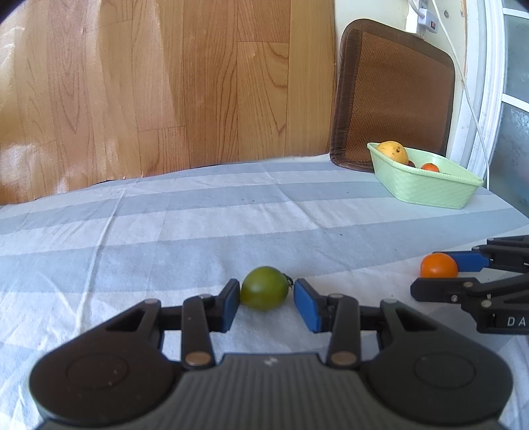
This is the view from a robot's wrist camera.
Operator: Q: distance between the brown woven mat at (393, 96) and the worktop at (198, 215)? Give it in meters. Roughly is fine. Return JSON.
Robot: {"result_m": 0.46}
Operator: Judging by the image, how wide do you think the green tomato at (265, 289) is? Give it in meters. Roughly is fine. Return JSON.
Robot: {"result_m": 0.03}
Operator: Order the brown woven mat at (393, 96) and the worktop at (198, 215) by distance to the camera: which is closest? Return JSON.
Robot: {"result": "worktop"}
